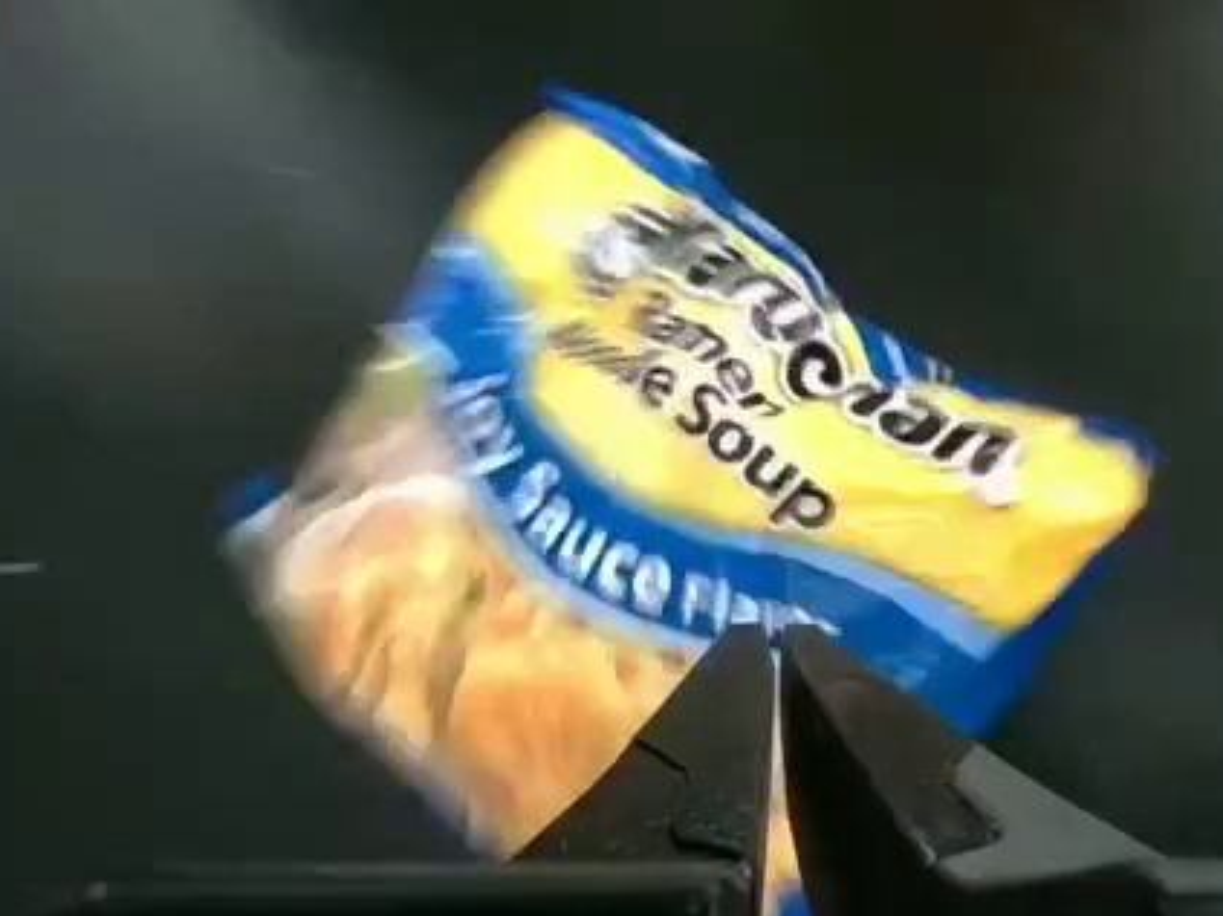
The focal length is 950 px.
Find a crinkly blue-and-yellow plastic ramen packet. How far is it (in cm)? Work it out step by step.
Position in the image: (640, 458)
Endpoints: (472, 840), (835, 297)
Size in pixels = √((835 − 472)² + (840 − 297)²) = 653 px
Real size ≈ 12.5 cm
Distance = focal length × real size / size in pixels = 950 × 12.5 / 653 = 18.2 cm
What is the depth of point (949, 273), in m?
0.180
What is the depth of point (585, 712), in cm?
17.5
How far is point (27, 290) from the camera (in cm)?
23.8
